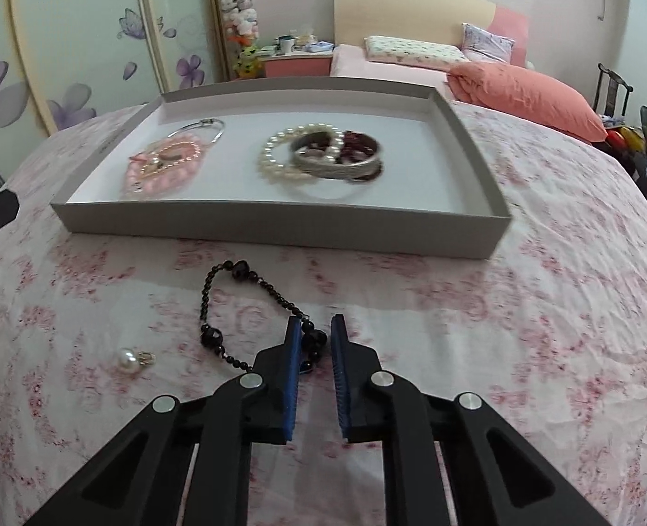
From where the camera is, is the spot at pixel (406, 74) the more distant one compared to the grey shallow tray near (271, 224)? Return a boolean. True
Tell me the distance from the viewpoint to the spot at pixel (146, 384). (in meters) 0.111 meters
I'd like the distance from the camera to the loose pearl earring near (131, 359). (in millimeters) 109 millimeters
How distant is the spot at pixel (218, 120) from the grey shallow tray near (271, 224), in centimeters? 18.7 centimeters
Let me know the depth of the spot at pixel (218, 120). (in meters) 0.254 meters
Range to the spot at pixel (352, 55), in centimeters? 140.8 centimeters
